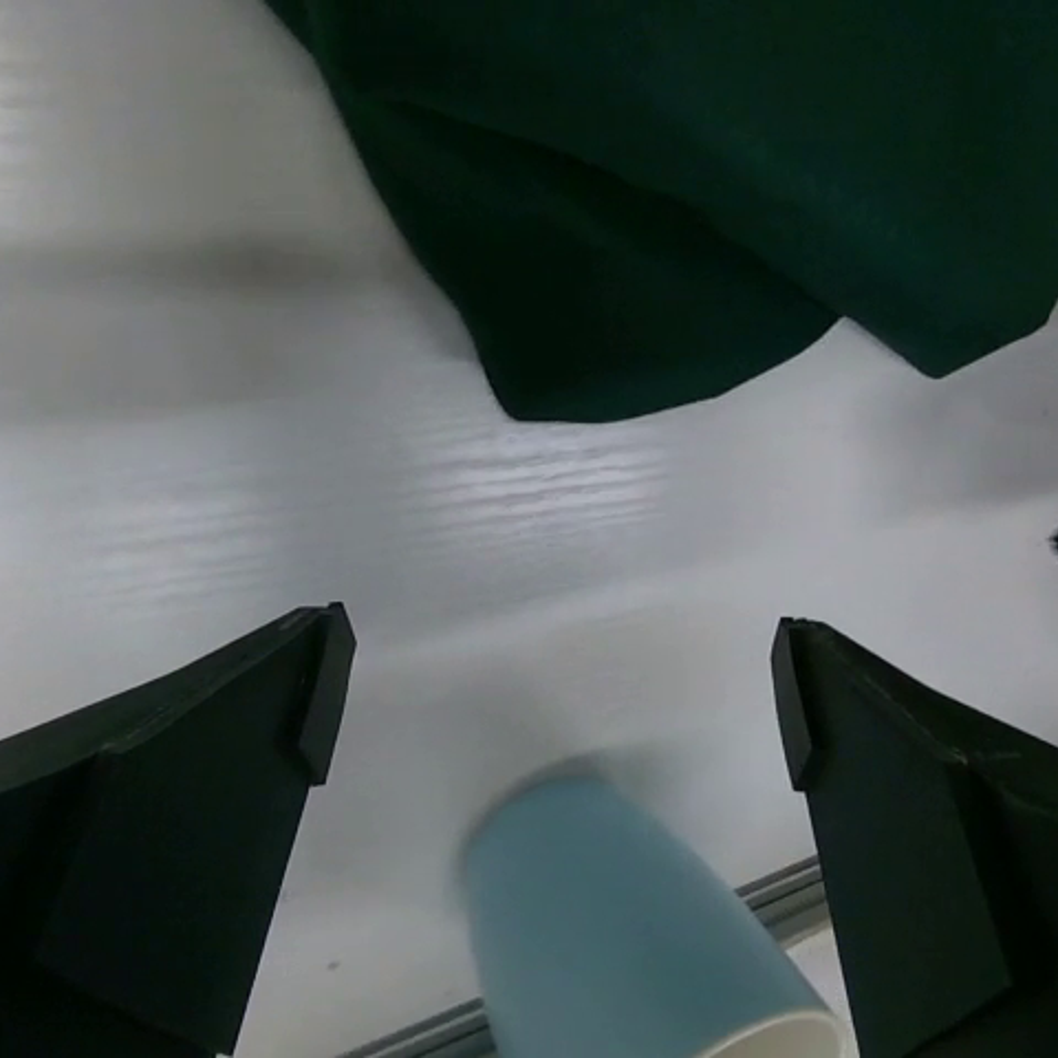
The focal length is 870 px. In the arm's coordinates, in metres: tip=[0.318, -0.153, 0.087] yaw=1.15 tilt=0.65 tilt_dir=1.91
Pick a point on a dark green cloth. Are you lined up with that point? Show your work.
Dark green cloth: at (651, 192)
Where the gripper would land if it went straight down: (417, 484)
Error right in the image: about 0.052 m
Error up in the image: about 0.065 m
Image right, in the arm's axes = (cos(yaw), sin(yaw)) = (cos(1.15), sin(1.15)) = (0.408, 0.913)
Image up, in the arm's axes = (-sin(yaw), cos(yaw)) = (-0.913, 0.408)
Move = error right * image right + error up * image up = 0.052 * (0.408, 0.913) + 0.065 * (-0.913, 0.408) = (-0.038, 0.074) m
New position = tip + move = (0.318, -0.153) + (-0.038, 0.074) = (0.280, -0.079) m
Length of the move = sqrt((-0.038)^2 + 0.074^2) = 0.083 m
Lined up (within 0.02 m)? 0.083 >= 0.02, so no
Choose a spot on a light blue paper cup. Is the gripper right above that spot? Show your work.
Light blue paper cup: at (613, 946)
Where the gripper would land if it went straight down: (417, 484)
Error right in the image: about 0.023 m
Error up in the image: about -0.109 m
Image right, in the arm's axes = (cos(yaw), sin(yaw)) = (cos(1.15), sin(1.15)) = (0.408, 0.913)
Image up, in the arm's axes = (-sin(yaw), cos(yaw)) = (-0.913, 0.408)
Move = error right * image right + error up * image up = 0.023 * (0.408, 0.913) + (-0.109) * (-0.913, 0.408) = (0.109, -0.023) m
New position = tip + move = (0.318, -0.153) + (0.109, -0.023) = (0.427, -0.176) m
Length of the move = sqrt(0.109^2 + (-0.023)^2) = 0.111 m
Lined up (within 0.02 m)? 0.111 >= 0.02, so no
